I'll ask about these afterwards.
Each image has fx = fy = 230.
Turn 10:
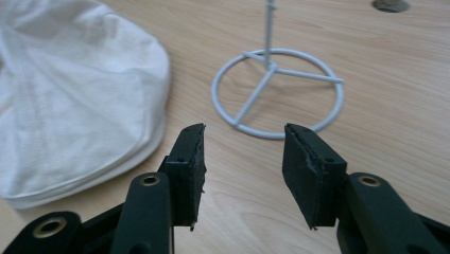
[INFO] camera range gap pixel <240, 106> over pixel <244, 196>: 60 millimetres
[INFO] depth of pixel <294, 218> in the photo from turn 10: 165 millimetres
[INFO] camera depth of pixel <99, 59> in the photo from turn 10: 280 millimetres
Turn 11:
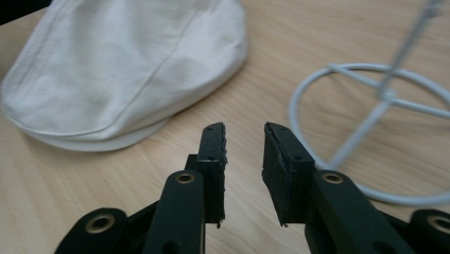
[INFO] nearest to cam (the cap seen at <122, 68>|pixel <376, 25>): the cap seen at <122, 68>
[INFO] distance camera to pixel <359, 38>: 253 millimetres
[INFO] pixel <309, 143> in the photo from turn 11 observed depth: 177 millimetres
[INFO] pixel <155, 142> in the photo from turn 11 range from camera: 191 millimetres
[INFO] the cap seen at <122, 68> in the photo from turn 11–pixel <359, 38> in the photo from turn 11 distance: 247 millimetres
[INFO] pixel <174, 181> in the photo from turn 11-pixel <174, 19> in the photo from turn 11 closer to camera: pixel <174, 181> in the photo from turn 11
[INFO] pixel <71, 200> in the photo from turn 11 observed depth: 166 millimetres
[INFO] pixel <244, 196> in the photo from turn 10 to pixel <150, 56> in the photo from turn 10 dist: 195 millimetres
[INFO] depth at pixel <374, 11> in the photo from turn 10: 332 millimetres
